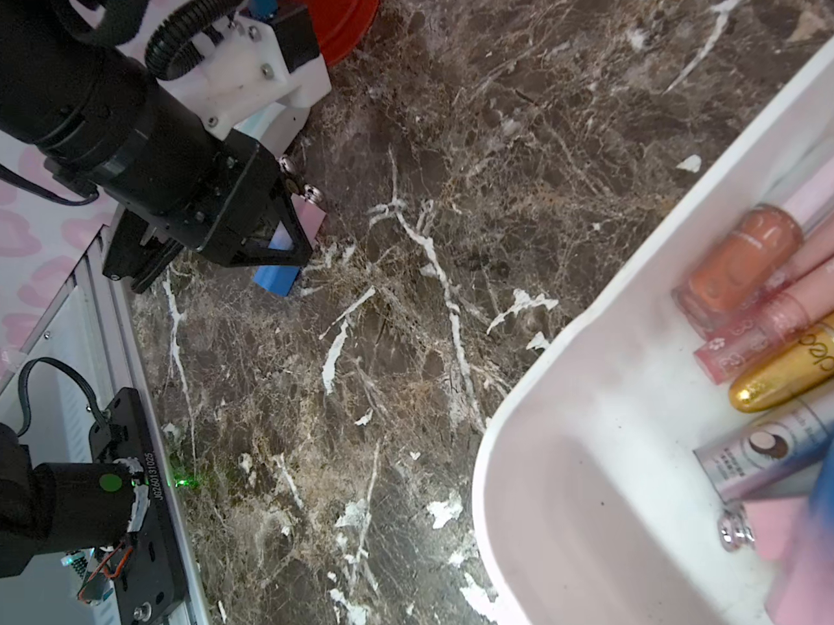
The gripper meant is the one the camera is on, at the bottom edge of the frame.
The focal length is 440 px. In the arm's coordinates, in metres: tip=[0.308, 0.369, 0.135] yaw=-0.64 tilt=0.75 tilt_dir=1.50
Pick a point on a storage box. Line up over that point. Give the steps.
Storage box: pixel (537, 465)
Going straight down, the gripper lands at: (595, 524)
Offset right in the picture ≈ -0.019 m
Offset up in the picture ≈ 0.026 m
Picture right, in the arm's axes = (cos(yaw), sin(yaw)) = (cos(-0.64), sin(-0.64)) = (0.802, -0.597)
Picture up, in the arm's axes = (-sin(yaw), cos(yaw)) = (0.597, 0.802)
Move = offset right * picture right + offset up * picture up = -0.019 * (0.802, -0.597) + 0.026 * (0.597, 0.802) = (0.000, 0.032) m
Target = tip + move = (0.308, 0.369) + (0.000, 0.032) = (0.308, 0.401) m
Distance to move = sqrt(0.000^2 + 0.032^2) = 0.032 m
Lined up before the move (within 0.02 m)? 0.032 >= 0.02, so no
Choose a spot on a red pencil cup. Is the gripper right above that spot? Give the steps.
Red pencil cup: pixel (333, 7)
Going straight down, the gripper lands at: (595, 524)
Offset right in the picture ≈ -0.183 m
Offset up in the picture ≈ 0.340 m
Picture right, in the arm's axes = (cos(yaw), sin(yaw)) = (cos(-0.64), sin(-0.64)) = (0.802, -0.597)
Picture up, in the arm's axes = (-sin(yaw), cos(yaw)) = (0.597, 0.802)
Move = offset right * picture right + offset up * picture up = -0.183 * (0.802, -0.597) + 0.340 * (0.597, 0.802) = (0.056, 0.382) m
Target = tip + move = (0.308, 0.369) + (0.056, 0.382) = (0.364, 0.751) m
Distance to move = sqrt(0.056^2 + 0.382^2) = 0.386 m
Lined up (within 0.02 m)? 0.386 >= 0.02, so no
